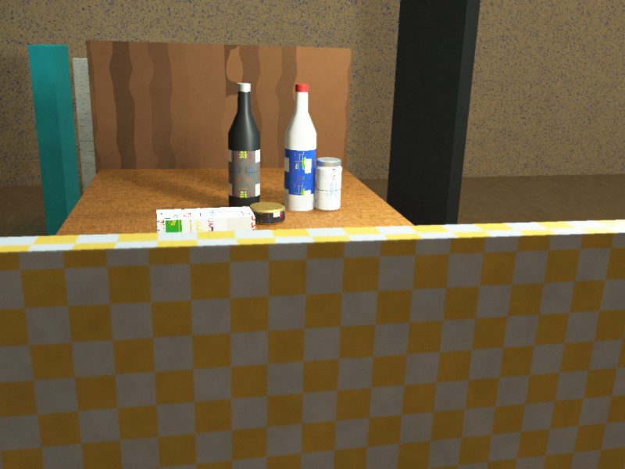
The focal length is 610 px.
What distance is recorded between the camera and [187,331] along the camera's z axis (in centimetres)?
26.6

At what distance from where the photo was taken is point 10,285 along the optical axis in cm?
24.6

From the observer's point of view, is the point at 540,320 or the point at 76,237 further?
the point at 540,320

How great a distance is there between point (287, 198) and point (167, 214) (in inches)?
18.85

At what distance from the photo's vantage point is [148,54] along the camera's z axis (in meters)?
1.84

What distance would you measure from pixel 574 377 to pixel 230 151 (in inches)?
47.41

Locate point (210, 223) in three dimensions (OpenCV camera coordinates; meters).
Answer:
(-0.177, -0.020, 1.066)

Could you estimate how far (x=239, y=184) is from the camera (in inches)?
57.11

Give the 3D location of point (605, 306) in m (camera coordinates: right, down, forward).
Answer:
(0.146, 0.036, 0.306)

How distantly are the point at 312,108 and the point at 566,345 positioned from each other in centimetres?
174.3

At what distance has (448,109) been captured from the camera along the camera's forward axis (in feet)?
8.12

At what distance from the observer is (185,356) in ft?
0.89

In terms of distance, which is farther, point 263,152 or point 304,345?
point 263,152

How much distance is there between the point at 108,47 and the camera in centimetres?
181.4

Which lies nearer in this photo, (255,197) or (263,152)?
(255,197)

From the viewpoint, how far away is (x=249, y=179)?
57.08 inches

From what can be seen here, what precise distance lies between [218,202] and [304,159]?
26.0cm
